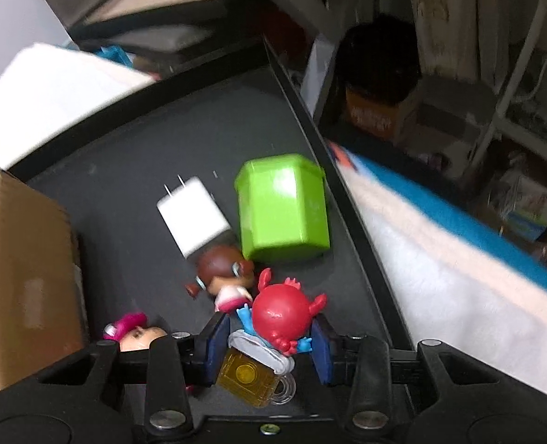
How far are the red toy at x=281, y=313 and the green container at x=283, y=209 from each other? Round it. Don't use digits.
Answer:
Seven centimetres.
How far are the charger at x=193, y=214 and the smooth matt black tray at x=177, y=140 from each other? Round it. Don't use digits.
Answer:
Nine centimetres.
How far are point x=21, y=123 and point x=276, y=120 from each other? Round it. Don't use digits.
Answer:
Thirty-eight centimetres.
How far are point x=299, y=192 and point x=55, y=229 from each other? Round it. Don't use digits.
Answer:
Seventeen centimetres.
